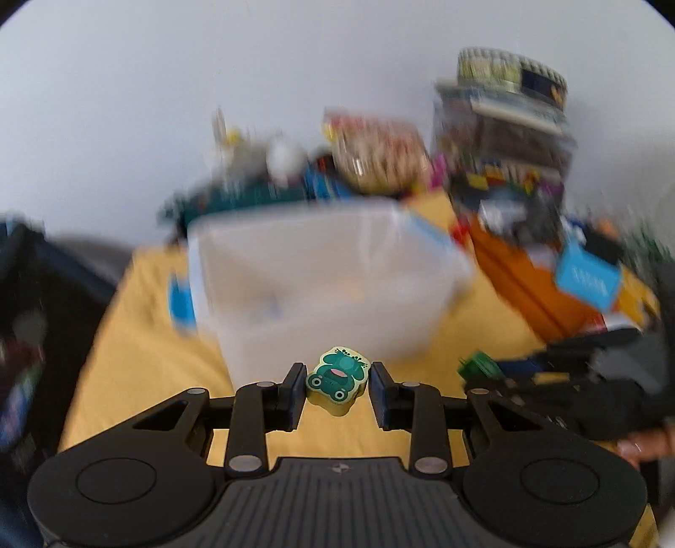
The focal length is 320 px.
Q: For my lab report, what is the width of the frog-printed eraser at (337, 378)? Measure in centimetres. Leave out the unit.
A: 2.4
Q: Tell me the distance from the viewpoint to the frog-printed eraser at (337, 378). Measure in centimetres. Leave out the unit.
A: 13.6
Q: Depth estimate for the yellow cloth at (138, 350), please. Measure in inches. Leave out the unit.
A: 12.7
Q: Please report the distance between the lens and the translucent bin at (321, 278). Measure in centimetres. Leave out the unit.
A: 41.9
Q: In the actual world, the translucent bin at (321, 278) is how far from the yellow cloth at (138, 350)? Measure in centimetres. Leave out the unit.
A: 25.5
